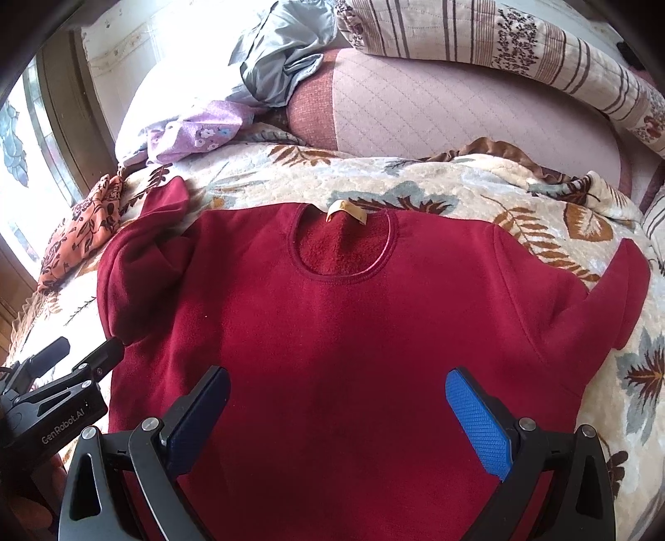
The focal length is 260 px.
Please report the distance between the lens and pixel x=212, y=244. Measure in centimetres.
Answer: about 22.3 centimetres
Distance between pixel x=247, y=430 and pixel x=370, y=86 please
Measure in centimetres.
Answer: about 46.8 centimetres
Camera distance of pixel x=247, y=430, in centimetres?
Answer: about 13.9 centimetres
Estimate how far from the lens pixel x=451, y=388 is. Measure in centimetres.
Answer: about 10.4 centimetres
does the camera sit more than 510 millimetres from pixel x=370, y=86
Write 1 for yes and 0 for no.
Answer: 0
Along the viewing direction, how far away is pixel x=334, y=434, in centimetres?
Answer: about 13.6 centimetres
